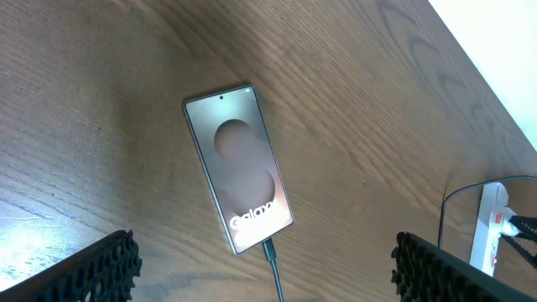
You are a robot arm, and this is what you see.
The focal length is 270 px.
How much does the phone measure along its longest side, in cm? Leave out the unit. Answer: 15.9
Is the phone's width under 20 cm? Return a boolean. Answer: True
